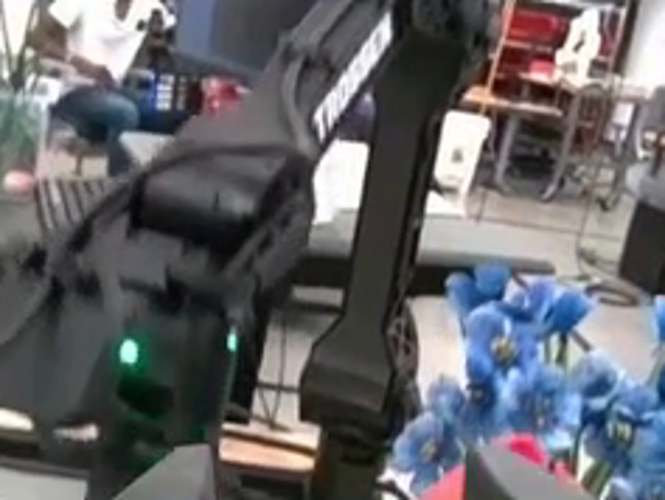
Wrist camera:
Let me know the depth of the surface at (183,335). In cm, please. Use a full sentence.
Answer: In camera coordinates, the surface at (183,335) has a depth of 35 centimeters.
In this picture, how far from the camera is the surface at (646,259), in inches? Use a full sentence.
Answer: The range from the camera to the surface at (646,259) is 198 inches.
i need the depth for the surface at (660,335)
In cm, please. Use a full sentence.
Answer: The distance between the lens and the surface at (660,335) is 38 centimeters.
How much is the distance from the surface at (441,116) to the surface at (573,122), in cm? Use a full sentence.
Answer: The Euclidean distance from the surface at (441,116) to the surface at (573,122) measures 471 centimeters.
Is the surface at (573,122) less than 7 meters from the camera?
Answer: Yes.
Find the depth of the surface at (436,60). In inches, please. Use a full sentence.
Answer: Relative to the camera, the surface at (436,60) sits at a depth of 23 inches.
